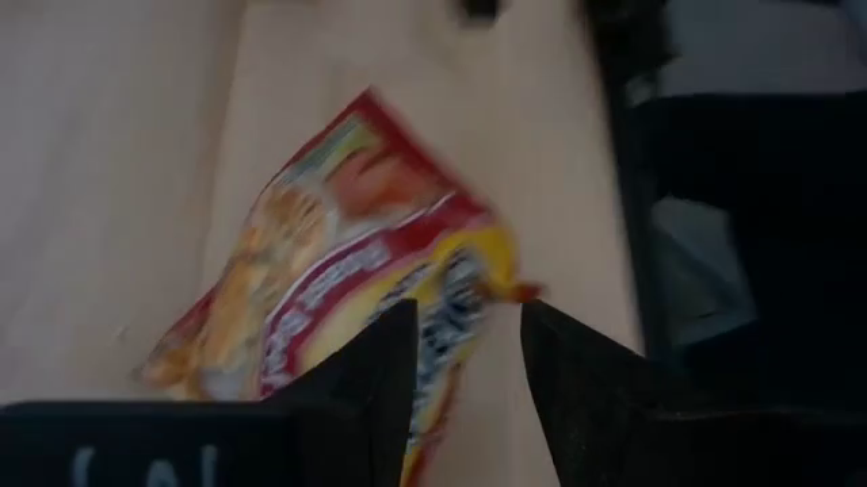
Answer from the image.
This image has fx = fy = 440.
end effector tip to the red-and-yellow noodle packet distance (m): 0.055
